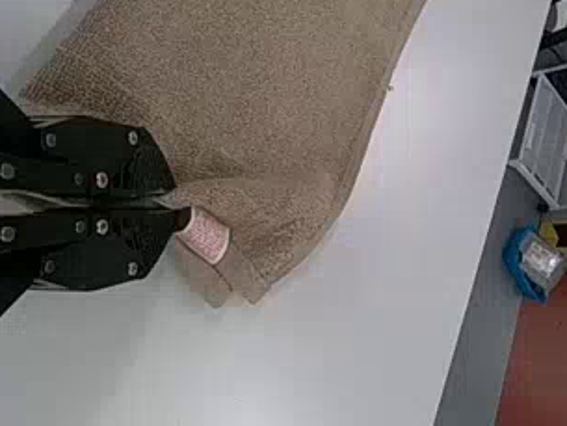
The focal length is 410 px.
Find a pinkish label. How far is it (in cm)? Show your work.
Location: (203, 235)
Opposite edges: (188, 223), (226, 251)
Size in pixels = sqrt((226 - 188)^2 + (251 - 223)^2) = 47 px
Real size: about 2.3 cm
Depth = focal length * real size / size in pixels = 410 * 2.3 / 47 = 20.1 cm
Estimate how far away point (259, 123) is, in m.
0.230
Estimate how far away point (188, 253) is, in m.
0.207
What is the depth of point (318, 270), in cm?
25.2
